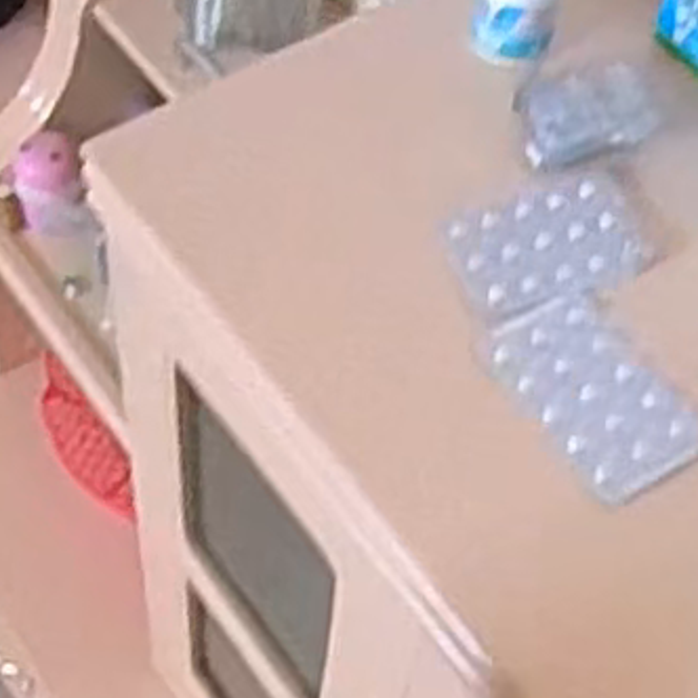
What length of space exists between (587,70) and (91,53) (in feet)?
1.46

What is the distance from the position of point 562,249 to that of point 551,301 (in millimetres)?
28

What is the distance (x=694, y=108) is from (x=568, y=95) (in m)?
0.06

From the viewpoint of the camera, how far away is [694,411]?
0.53m

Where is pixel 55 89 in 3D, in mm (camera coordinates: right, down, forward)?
(-209, -185, 973)

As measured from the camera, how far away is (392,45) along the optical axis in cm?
62.1

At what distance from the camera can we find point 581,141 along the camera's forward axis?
59.7 centimetres

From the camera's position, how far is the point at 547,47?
633 mm

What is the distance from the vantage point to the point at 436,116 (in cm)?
62.8

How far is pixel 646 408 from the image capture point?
53.4 cm

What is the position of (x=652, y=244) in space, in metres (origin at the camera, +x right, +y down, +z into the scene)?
(0.125, -0.043, 0.577)

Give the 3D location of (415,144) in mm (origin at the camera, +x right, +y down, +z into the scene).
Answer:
(30, -94, 631)

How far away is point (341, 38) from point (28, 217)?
448 mm

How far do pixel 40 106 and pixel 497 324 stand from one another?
537 millimetres

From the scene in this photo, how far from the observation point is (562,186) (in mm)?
593

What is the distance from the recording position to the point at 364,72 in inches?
24.57
